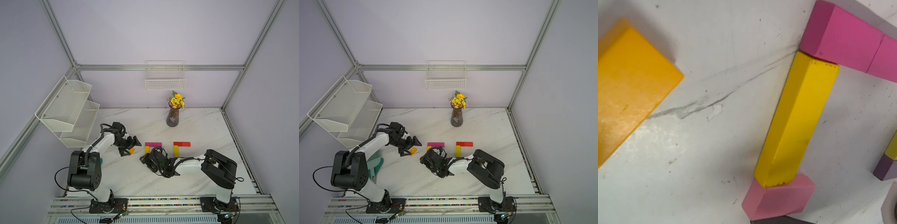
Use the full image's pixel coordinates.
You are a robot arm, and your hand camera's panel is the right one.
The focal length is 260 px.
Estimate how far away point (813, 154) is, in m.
0.224
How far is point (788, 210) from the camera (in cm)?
21.5
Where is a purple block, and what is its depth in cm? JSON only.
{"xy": [891, 169], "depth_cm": 31.8}
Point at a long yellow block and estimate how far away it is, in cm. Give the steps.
Pixel: (798, 119)
Edges: (772, 186), (818, 59)
Size in the image = sqrt((818 - 772)^2 + (186 - 59)^2) = 135 px
Actual size: about 9.0 cm
Distance = focal length * actual size / size in the image = 260 * 9.0 / 135 = 17.3 cm
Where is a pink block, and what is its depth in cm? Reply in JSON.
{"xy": [778, 198], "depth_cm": 19.7}
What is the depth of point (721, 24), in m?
0.124
